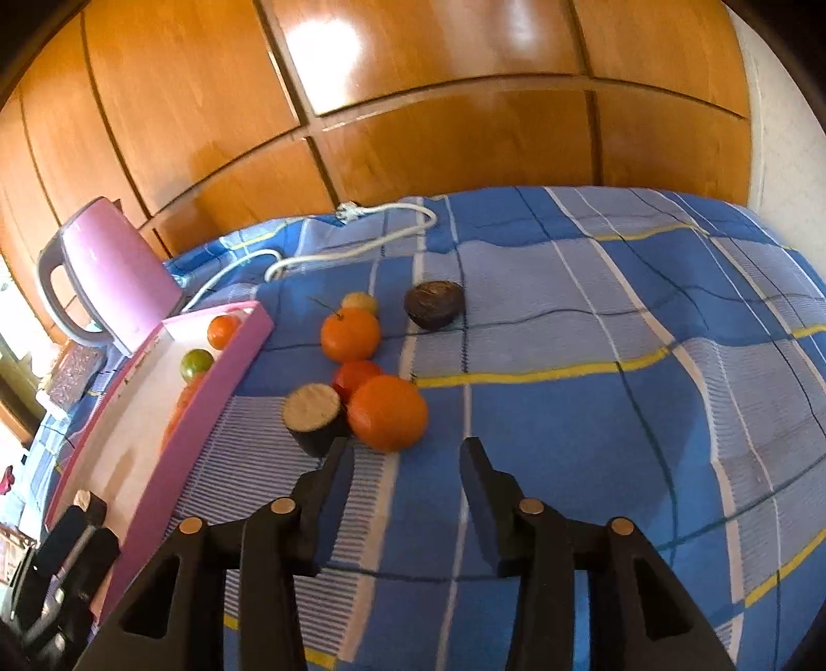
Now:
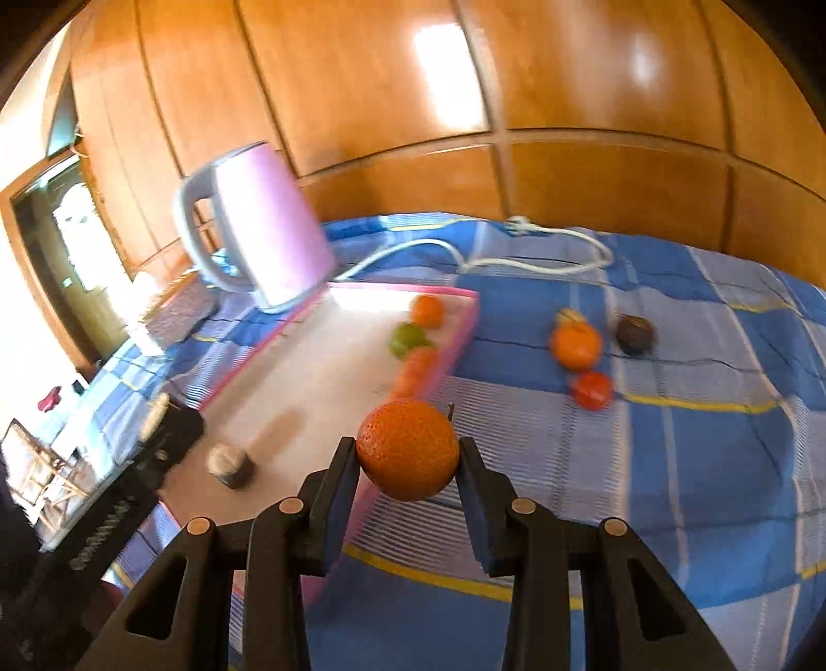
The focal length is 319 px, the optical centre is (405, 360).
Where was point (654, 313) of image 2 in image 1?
[474, 270]
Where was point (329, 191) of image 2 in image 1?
[178, 224]
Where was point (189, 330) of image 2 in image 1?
[84, 387]
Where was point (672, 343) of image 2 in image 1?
[498, 301]
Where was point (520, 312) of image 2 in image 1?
[313, 309]
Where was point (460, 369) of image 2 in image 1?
[241, 387]
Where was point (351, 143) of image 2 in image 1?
[185, 172]
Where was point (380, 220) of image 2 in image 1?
[220, 242]
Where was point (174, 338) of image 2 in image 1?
[72, 398]
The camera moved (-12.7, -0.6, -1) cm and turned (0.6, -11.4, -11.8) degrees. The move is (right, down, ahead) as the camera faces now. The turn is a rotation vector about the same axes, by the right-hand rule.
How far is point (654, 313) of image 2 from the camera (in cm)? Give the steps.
Match in image 1: (474, 270)
Lens distortion: too large to triangulate
Depth by eye ≈ 24.5 cm
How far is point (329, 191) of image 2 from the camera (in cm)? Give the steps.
Match in image 1: (178, 224)
Lens distortion: too large to triangulate
Depth by eye ≈ 52.5 cm
